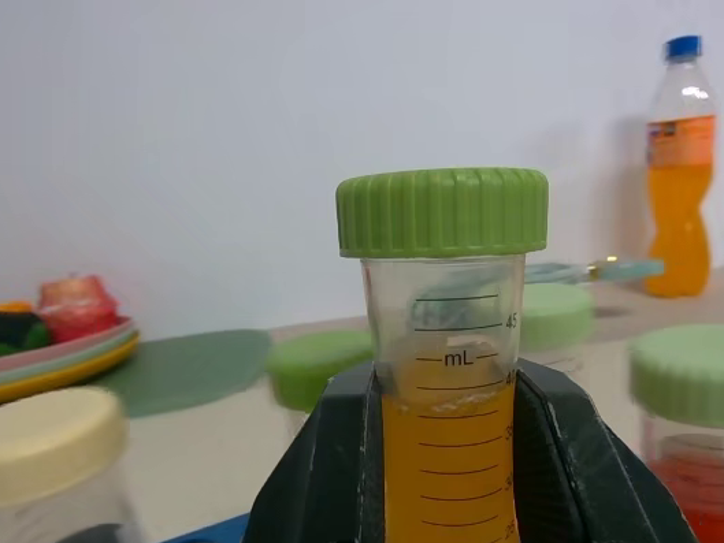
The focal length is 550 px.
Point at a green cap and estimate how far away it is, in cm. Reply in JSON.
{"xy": [440, 212], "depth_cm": 7.8}
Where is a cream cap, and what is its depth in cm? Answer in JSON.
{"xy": [32, 447], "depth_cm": 11.7}
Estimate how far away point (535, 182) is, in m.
0.084
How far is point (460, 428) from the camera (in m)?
0.088
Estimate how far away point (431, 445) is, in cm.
8.9
